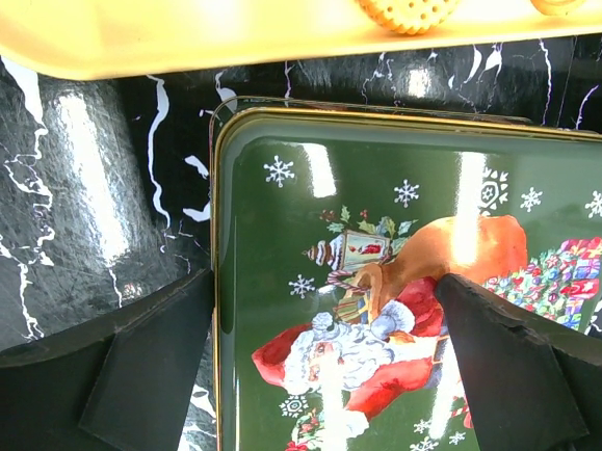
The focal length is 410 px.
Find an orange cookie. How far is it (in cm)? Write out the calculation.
Pixel: (408, 5)
Edge pixels: (363, 6), (454, 6)
Size in the image = 454 - 363 = 91 px
Real size ≈ 3.8 cm
Depth = focal length × real size / size in the image = 410 × 3.8 / 91 = 17.1 cm
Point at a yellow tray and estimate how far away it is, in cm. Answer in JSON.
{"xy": [68, 28], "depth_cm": 13.5}
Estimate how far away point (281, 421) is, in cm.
16.0
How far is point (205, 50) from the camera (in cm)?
15.0
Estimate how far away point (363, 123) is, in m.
0.128
